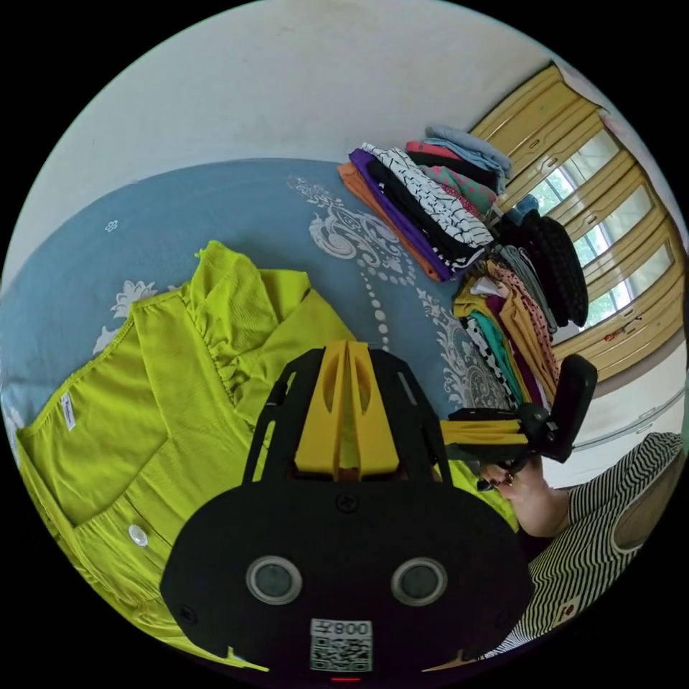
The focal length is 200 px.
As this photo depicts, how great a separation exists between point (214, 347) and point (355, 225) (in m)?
0.41

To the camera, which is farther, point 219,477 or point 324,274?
point 324,274

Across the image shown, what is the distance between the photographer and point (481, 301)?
17.25 inches

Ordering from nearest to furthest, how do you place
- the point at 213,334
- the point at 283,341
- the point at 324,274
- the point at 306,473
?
the point at 306,473, the point at 213,334, the point at 283,341, the point at 324,274

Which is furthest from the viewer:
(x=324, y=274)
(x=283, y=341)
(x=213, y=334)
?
(x=324, y=274)

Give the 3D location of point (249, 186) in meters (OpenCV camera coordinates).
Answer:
(-0.212, -0.352, 0.314)

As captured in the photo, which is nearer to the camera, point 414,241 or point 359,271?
point 359,271

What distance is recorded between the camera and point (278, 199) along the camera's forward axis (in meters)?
0.34

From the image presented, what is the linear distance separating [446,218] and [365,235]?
0.20m

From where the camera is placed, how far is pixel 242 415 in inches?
7.08

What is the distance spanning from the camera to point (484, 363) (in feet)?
1.53

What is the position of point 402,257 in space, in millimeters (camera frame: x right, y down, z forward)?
(134, -233, 461)

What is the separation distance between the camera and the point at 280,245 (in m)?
0.30

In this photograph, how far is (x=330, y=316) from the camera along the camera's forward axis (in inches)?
10.30

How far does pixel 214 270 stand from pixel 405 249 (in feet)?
1.52

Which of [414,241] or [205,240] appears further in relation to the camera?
[414,241]

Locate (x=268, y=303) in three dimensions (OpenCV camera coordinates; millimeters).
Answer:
(-92, -53, 216)

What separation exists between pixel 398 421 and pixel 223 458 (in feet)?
0.60

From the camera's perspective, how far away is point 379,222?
1.603ft

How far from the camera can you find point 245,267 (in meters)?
0.19

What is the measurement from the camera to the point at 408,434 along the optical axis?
0.07m

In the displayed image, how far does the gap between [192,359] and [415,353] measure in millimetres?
332

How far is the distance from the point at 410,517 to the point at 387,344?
0.963 feet
